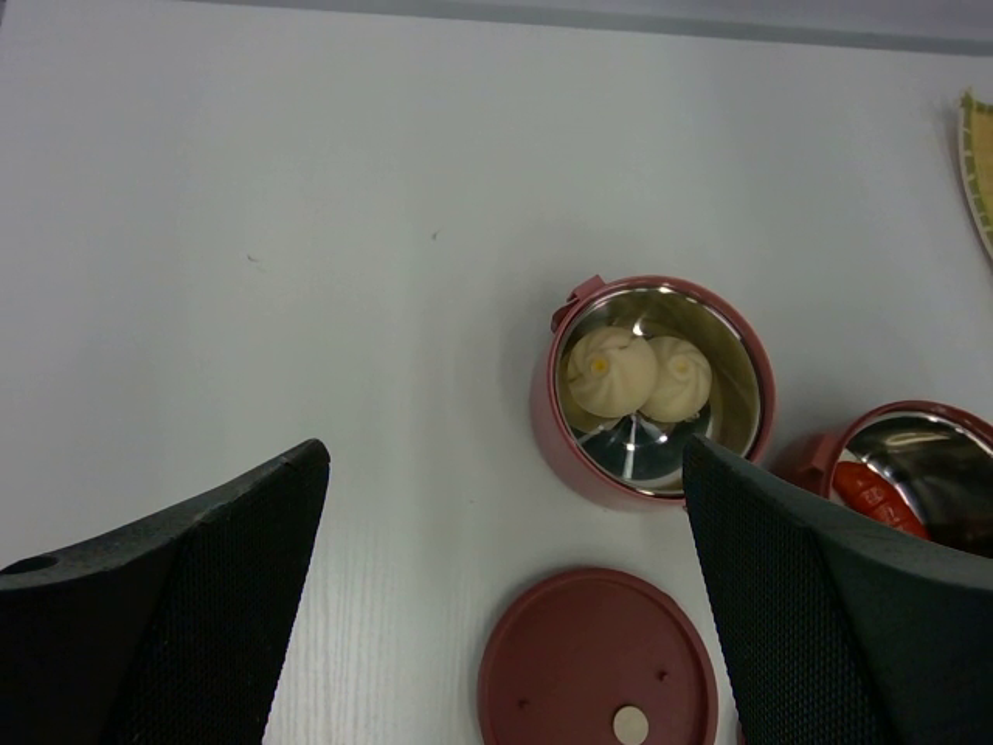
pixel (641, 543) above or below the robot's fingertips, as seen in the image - below
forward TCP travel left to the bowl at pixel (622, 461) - 13.6 centimeters
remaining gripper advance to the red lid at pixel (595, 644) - 2.9 centimeters
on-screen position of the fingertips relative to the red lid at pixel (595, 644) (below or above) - above
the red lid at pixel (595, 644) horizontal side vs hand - right
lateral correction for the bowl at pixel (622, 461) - right
